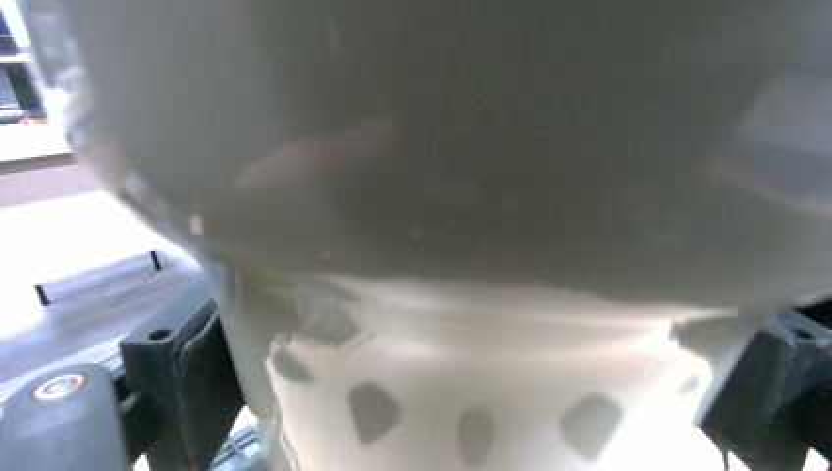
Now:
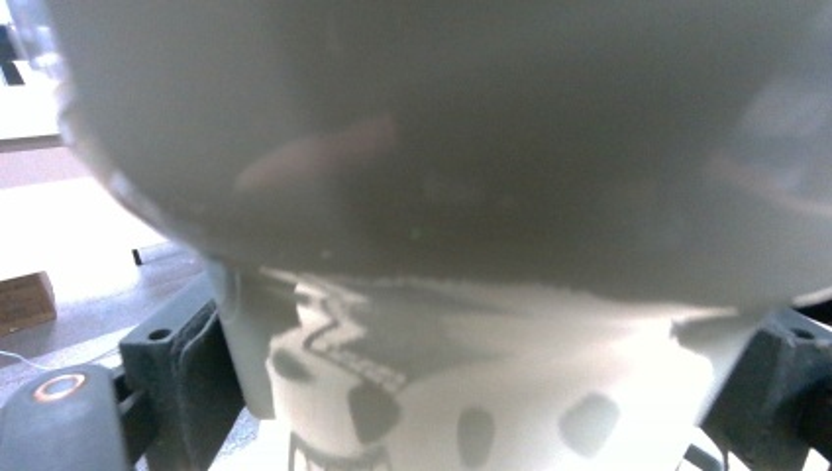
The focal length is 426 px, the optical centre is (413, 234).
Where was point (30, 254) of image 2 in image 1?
out of view
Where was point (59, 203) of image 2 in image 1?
out of view
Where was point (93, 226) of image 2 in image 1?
out of view
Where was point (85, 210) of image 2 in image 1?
out of view
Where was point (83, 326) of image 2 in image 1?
out of view
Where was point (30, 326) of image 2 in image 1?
out of view
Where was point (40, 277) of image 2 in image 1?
out of view
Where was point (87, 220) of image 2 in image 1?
out of view
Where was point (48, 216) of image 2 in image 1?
out of view
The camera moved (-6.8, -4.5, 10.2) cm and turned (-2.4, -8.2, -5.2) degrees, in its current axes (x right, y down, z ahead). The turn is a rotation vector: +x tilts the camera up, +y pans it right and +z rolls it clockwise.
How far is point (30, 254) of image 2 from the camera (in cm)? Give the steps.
Same point in image 1: out of view, so can't triangulate
Estimated depth ≈ 112.9 cm
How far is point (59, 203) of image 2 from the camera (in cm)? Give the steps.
Same point in image 1: out of view, so can't triangulate
Estimated depth ≈ 111.9 cm
